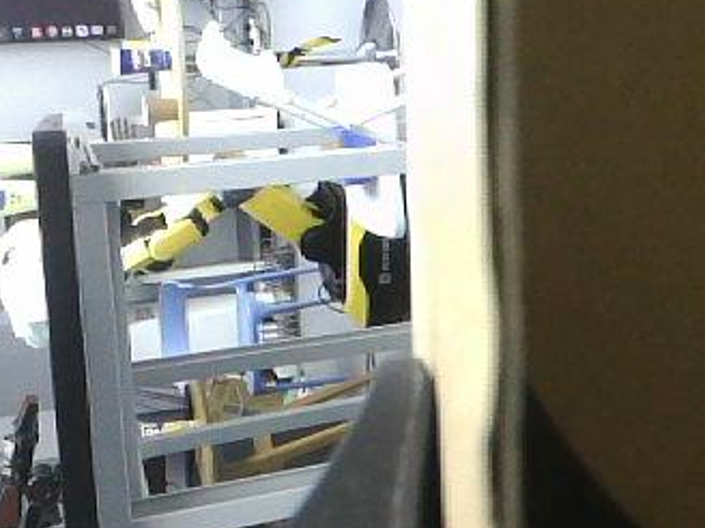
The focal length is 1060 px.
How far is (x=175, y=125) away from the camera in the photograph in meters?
3.583

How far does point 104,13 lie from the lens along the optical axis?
597.3 cm

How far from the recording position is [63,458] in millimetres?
1767

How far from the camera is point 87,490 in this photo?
178.2 centimetres

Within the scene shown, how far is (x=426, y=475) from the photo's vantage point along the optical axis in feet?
0.311

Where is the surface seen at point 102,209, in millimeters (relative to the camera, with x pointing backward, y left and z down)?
(-1729, 395, -90)

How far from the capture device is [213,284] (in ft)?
16.069

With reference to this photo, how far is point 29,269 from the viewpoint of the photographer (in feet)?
7.769

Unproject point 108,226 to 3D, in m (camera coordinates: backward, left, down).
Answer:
(-1.738, 0.387, -0.063)

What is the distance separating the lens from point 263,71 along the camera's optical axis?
8.065ft

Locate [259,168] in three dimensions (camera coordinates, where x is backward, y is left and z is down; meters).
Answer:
(-1.727, 0.151, -0.155)

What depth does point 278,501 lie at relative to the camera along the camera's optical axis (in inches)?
75.06
